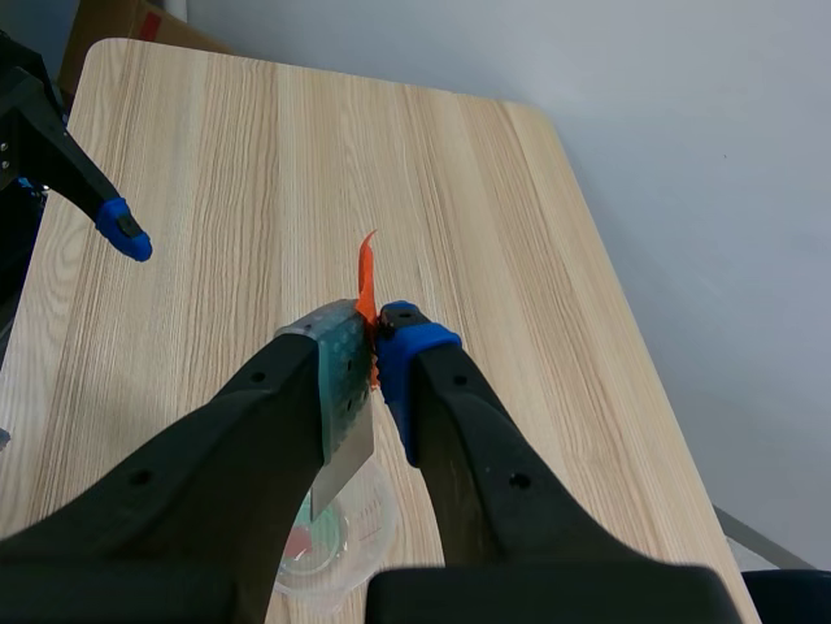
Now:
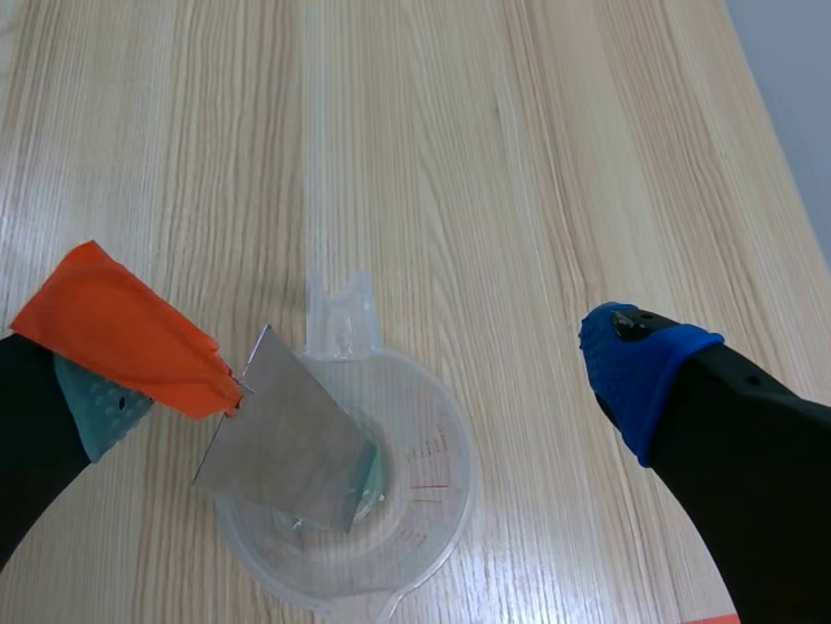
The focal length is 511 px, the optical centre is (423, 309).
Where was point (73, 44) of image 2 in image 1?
hidden
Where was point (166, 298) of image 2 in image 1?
[186, 412]
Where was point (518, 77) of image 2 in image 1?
[434, 247]
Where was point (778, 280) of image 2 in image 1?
[622, 385]
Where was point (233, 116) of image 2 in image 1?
[232, 282]
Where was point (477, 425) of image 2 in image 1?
[405, 497]
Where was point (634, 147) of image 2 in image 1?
[517, 294]
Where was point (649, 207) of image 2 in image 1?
[528, 337]
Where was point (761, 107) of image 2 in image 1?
[608, 261]
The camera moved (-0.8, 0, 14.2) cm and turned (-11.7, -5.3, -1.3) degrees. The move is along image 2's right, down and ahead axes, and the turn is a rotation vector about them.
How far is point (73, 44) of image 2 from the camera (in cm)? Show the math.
Match in image 1: hidden, so can't triangulate
Estimated depth ≈ 31.6 cm
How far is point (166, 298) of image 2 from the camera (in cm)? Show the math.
Match in image 1: (186, 412)
Lens distortion: small
Corrected for the turn = (186, 412) rotated by (11.7, 5.3, 1.3) degrees = (244, 300)
Parallax in x = 244 − 166 = 78 px
Pixels from centre = 244 − 423 = -179 px
Depth = (focal length × move right − pixels from centre × move ahead) / parallax = (511 × (-0.8) − (-179) × 14.2) / 78 = (-408.8 − (-2541.8)) / 78 = 2133 / 78 = 27.3 cm
